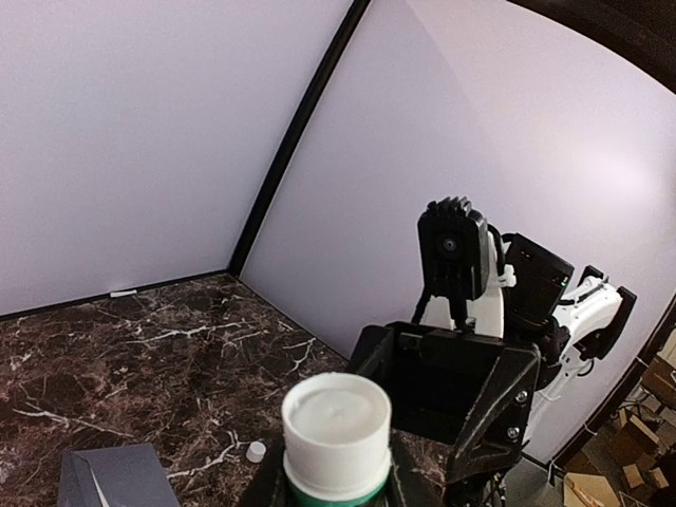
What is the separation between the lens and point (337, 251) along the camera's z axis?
0.891 m

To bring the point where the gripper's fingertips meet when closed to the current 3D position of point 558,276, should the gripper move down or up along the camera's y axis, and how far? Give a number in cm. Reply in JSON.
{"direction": "up", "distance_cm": 3.8}

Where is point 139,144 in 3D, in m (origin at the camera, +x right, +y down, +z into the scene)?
(-0.327, -0.191, 0.549)

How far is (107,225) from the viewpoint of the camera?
1.872 ft

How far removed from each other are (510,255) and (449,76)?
63.7 centimetres

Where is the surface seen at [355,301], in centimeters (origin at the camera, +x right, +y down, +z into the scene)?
(6.4, 11.4, 88.2)

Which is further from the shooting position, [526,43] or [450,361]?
[526,43]

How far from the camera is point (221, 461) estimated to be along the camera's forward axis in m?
0.426

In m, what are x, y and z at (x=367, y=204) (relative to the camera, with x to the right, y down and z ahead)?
(0.089, -0.119, 0.848)

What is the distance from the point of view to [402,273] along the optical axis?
82.5 cm

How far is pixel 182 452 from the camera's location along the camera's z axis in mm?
408

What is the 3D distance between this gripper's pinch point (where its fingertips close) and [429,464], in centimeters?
63.1

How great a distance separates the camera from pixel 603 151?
599mm

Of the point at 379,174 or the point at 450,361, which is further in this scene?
the point at 379,174

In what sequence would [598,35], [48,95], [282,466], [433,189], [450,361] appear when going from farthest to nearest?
[598,35], [433,189], [48,95], [450,361], [282,466]

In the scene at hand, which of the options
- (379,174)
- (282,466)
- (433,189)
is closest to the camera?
(282,466)

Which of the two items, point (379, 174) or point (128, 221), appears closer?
point (128, 221)

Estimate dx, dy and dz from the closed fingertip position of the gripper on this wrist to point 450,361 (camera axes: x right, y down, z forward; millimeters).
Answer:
(68, 8, 105)

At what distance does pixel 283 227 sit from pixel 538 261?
0.769 metres

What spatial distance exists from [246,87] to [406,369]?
0.671 meters

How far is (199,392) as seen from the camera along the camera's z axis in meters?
0.526

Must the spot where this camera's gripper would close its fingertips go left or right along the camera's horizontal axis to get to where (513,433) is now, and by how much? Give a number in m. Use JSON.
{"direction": "right", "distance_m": 0.096}

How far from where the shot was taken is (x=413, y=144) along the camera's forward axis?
784mm

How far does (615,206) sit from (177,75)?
0.894 m

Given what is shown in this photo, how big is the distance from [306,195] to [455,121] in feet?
1.341

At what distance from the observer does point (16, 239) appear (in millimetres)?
412
